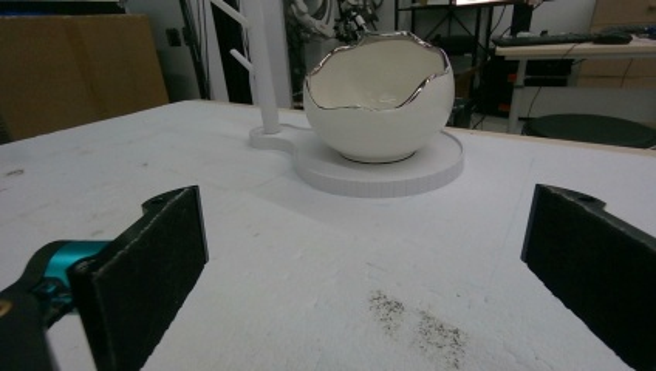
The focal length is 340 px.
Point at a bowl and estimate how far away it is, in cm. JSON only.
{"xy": [379, 93], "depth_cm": 35.1}
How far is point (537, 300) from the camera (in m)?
0.167
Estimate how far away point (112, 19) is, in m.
1.609
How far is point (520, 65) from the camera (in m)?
1.447
